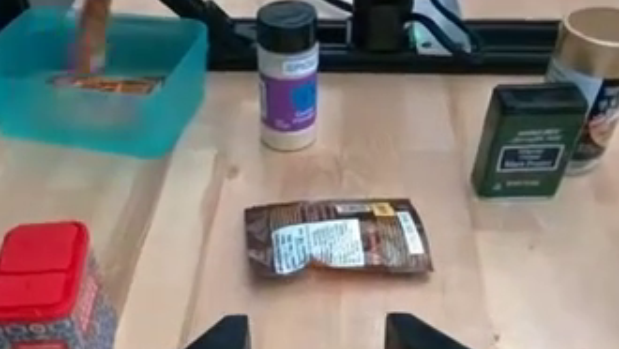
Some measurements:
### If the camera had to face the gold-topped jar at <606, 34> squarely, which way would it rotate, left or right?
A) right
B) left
A

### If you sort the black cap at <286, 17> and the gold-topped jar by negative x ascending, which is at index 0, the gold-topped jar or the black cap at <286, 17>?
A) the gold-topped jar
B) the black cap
A

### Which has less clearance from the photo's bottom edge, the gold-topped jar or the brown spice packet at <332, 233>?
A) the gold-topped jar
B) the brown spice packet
B

